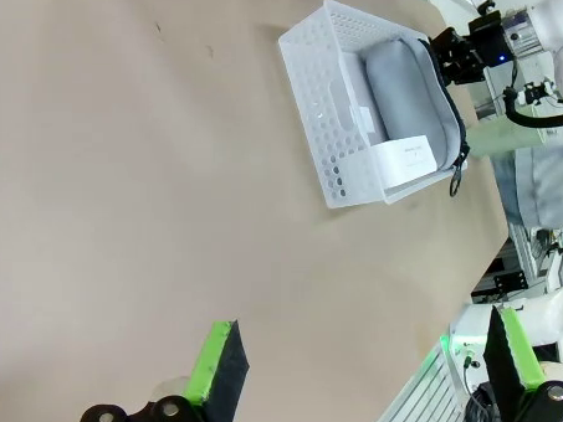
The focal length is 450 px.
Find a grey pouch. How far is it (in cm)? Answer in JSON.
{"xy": [414, 102], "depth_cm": 58.2}
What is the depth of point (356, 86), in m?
0.58
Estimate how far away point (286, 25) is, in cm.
49.2
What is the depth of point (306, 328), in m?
0.40
